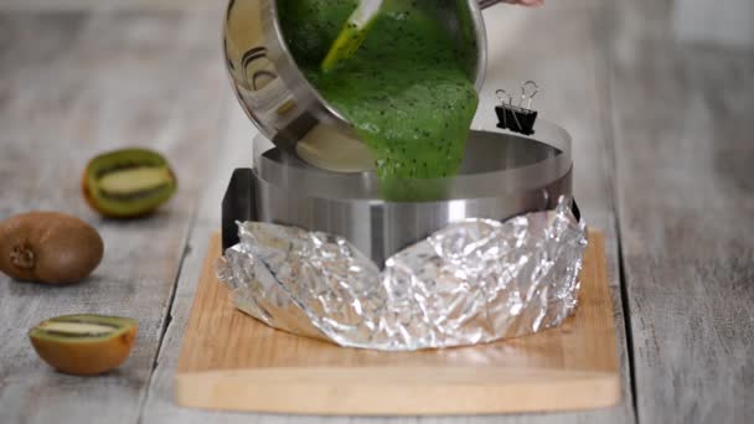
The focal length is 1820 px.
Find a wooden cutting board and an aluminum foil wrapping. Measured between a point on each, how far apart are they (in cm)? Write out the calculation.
Wooden cutting board: at (398, 377), depth: about 99.9 cm
Aluminum foil wrapping: at (413, 283), depth: about 102.4 cm
Gap in the image plane: about 5.1 cm
Depth gap = 102.4 - 99.9 = 2.5 cm
Total distance = sqrt(gap in the image plane^2 + depth gap^2) = sqrt(5.1^2 + 2.5^2) = 5.7 cm
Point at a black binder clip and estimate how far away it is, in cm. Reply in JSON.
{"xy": [518, 110], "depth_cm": 114.4}
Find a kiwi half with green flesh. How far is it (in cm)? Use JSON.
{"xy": [84, 342], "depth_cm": 101.6}
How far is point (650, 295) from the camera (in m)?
1.16
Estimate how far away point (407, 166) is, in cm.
109.0
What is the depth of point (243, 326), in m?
1.08
